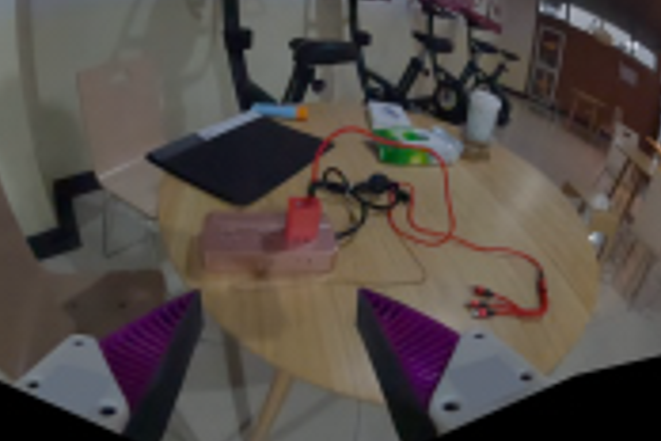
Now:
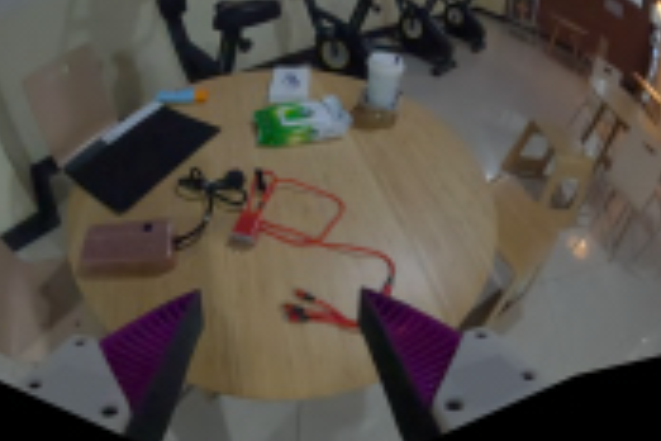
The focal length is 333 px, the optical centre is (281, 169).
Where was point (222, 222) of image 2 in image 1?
[373, 224]
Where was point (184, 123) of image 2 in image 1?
[290, 134]
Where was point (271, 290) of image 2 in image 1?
[448, 288]
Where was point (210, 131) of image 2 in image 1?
[324, 145]
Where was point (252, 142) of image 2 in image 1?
[372, 159]
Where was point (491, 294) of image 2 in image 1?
hidden
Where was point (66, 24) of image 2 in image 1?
[121, 39]
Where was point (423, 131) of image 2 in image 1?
[514, 166]
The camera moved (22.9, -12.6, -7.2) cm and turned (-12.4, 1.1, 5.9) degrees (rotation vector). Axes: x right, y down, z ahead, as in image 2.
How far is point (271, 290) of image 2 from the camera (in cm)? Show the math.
Same point in image 1: (448, 288)
Lens distortion: too large to triangulate
Depth by eye ≈ 45.7 cm
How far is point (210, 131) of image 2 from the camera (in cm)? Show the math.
Same point in image 1: (324, 145)
Lens distortion: small
Corrected for the turn = (324, 145) rotated by (12.4, -1.1, -5.9) degrees = (313, 66)
Shift in x = 313 − 210 = 103 px
Pixels from centre = 313 − 281 = 32 px
Depth = (focal length × move right − pixels from centre × move ahead) ÷ shift = (333 × 22.9 − 32 × (-7.2)) ÷ 103 = (7625.7 − (-230.4)) ÷ 103 = 7856.1 ÷ 103 = 76.3 cm
